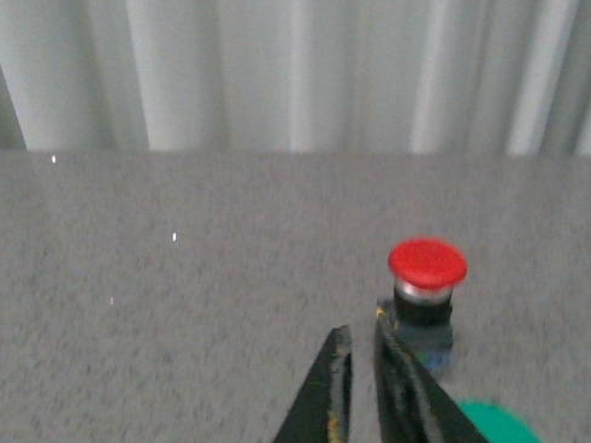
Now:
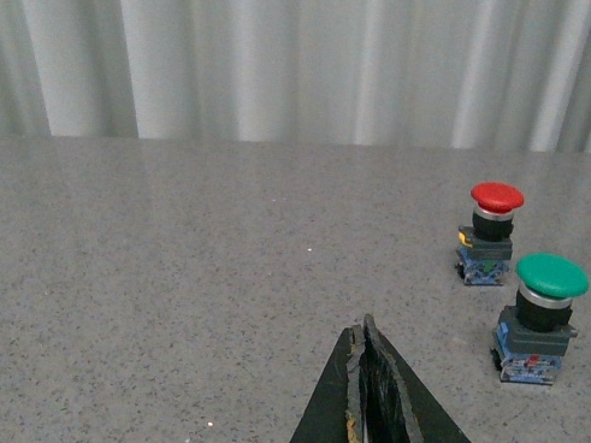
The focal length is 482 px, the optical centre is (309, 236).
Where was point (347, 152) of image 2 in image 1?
[281, 162]
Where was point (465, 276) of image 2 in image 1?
hidden
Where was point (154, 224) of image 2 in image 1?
out of view
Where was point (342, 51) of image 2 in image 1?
[268, 37]
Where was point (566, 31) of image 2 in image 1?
[548, 7]
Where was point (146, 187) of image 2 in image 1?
[5, 221]
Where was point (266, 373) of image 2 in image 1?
out of view
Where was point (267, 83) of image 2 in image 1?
[179, 80]
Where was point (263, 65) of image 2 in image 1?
[170, 58]
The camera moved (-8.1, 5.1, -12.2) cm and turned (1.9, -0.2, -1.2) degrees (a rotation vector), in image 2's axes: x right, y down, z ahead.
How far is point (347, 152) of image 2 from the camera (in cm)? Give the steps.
Same point in image 1: (281, 162)
Lens distortion: small
Corrected for the turn = (281, 162) rotated by (-1.9, 0.2, 1.2) degrees = (284, 178)
Disparity in x = 284 - 347 = -63 px
Pixels from centre = 284 - 309 = -25 px
Depth = (focal length × move right - pixels from centre × move ahead) / disparity = (482 × (-8.1) - (-25) × (-12.2)) / (-63) = (-3904.2 - 305) / (-63) = -4209.2 / (-63) = 66.8 cm
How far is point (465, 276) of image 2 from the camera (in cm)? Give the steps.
Same point in image 1: hidden, so can't triangulate
Depth ≈ 38.1 cm
